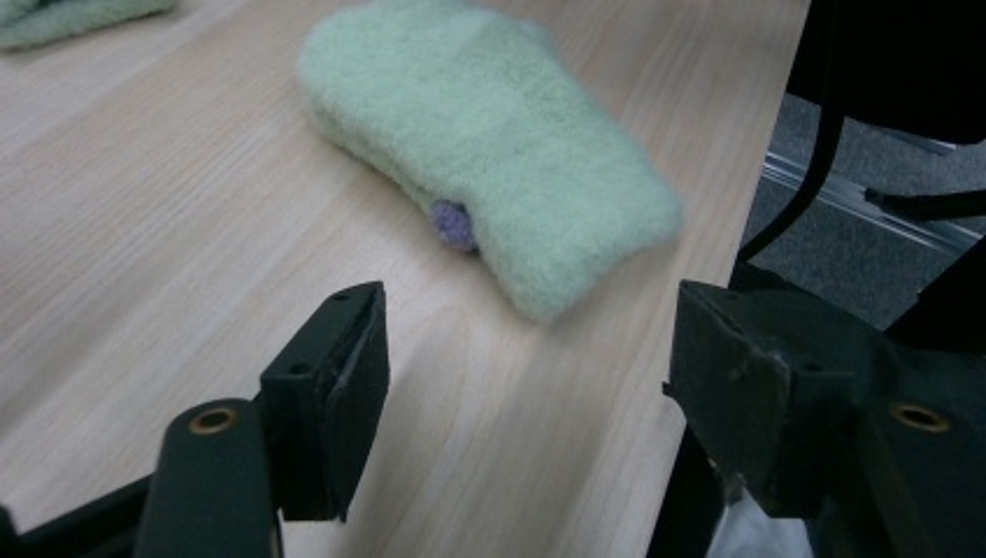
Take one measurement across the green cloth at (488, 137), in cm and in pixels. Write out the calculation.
Physical size ~ 5.9 cm
Edges: (423, 211), (558, 60)
Size in the image = sqrt((558 - 423)**2 + (211 - 60)**2) = 203 px
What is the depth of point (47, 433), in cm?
10.3
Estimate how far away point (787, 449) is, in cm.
6.6
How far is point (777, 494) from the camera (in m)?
0.068
